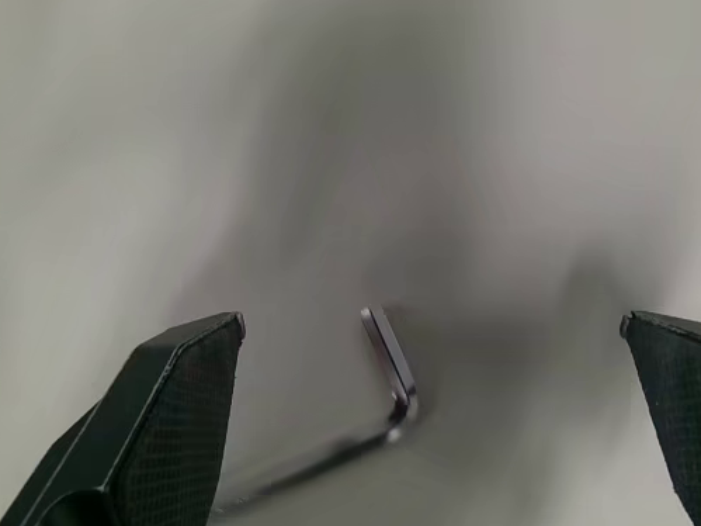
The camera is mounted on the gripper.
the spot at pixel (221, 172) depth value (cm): 12
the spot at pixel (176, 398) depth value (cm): 7
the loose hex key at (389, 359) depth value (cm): 11
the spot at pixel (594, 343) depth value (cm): 11
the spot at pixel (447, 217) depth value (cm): 12
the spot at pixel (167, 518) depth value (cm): 7
